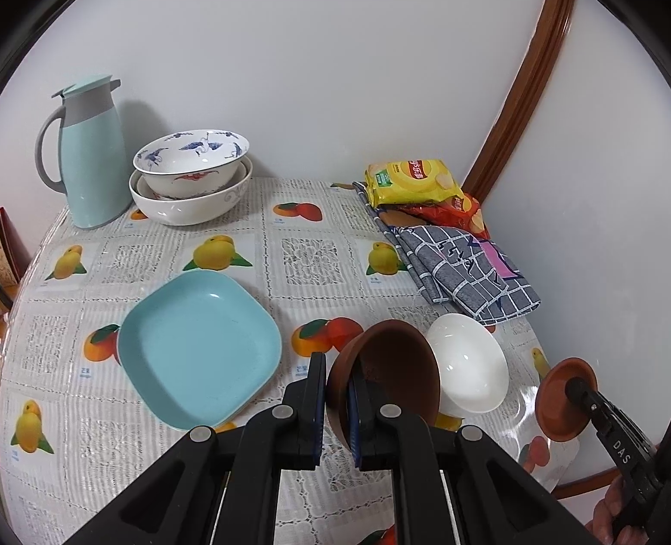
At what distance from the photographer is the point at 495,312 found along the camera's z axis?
1.226 feet

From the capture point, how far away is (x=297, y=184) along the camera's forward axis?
50.1 cm

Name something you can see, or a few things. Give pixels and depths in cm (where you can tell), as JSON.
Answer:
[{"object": "white bowl", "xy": [471, 368], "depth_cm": 29.1}, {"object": "folded grey checked cloth", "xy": [462, 265], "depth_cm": 40.9}, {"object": "brown bowl", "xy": [393, 373], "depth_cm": 12.8}, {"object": "light blue jug", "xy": [86, 153]}]

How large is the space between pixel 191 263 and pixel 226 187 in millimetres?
128

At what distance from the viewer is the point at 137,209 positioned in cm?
34.3

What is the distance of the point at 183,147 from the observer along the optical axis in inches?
14.43

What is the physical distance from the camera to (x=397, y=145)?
21.08 inches

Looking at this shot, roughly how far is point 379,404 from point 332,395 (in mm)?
25

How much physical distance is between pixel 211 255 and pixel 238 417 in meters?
0.200

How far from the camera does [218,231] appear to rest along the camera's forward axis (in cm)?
34.8

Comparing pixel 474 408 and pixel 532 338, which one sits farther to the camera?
pixel 532 338

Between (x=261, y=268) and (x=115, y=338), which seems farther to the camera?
(x=261, y=268)

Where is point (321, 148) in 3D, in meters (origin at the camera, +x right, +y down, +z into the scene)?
(-0.027, -0.253, 0.498)

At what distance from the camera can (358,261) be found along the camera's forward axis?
0.387m

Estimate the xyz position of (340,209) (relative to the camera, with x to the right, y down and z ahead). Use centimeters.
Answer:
(0.9, -11.4, 47.3)

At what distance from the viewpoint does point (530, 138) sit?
471mm

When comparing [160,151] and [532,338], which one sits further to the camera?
[532,338]

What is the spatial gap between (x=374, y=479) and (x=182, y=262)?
32.6cm
